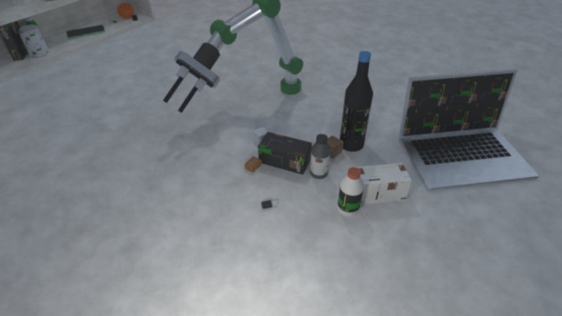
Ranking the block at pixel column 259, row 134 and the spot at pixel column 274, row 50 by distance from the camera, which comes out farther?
spot at pixel column 274, row 50
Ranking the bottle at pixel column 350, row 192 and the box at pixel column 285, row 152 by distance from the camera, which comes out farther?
box
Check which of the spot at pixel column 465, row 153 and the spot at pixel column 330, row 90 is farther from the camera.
spot at pixel column 330, row 90
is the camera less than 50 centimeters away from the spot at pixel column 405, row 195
No.
